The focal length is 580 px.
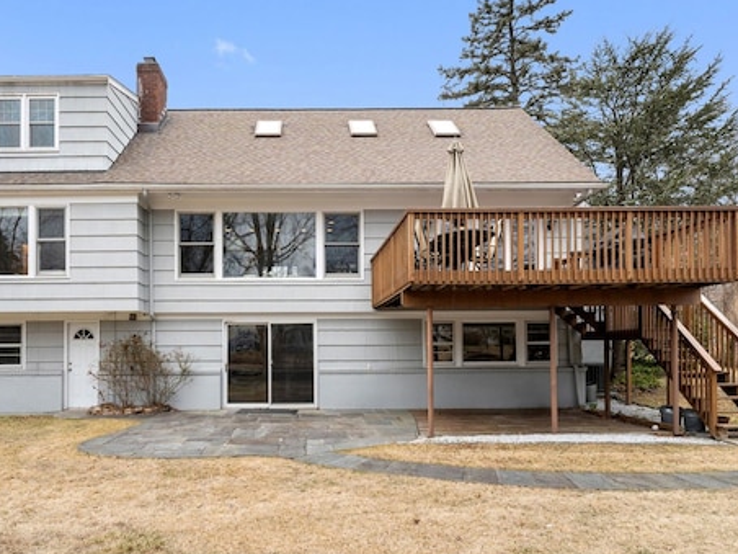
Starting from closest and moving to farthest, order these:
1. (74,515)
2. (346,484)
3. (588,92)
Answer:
1. (74,515)
2. (346,484)
3. (588,92)

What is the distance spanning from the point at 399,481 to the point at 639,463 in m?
3.23

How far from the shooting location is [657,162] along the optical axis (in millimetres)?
16848

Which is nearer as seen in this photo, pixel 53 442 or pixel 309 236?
pixel 53 442

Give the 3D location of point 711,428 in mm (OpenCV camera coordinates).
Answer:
(5208, 2325, 9553)

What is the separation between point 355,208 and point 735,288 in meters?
18.4

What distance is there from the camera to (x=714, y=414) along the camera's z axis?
9.48 meters

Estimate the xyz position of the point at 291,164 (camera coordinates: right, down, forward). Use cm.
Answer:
(-168, -242, 1237)

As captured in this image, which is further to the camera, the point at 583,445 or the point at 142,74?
the point at 142,74

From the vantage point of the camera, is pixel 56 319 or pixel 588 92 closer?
pixel 56 319

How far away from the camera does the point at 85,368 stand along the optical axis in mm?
11749

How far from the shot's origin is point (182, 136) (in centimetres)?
1351

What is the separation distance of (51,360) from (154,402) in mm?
2362

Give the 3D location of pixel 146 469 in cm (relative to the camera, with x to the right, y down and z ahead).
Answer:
(-279, 241, 707)

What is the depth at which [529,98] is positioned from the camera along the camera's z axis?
23675 millimetres

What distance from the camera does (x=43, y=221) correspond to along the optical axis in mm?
11059

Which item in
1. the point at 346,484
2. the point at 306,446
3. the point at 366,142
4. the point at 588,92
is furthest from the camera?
the point at 588,92

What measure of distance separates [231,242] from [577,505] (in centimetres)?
846

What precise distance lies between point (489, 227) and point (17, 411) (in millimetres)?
9957

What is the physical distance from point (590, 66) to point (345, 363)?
11692 millimetres

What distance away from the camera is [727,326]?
394 inches

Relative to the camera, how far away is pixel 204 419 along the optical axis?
10.9m

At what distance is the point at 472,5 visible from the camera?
24053 millimetres
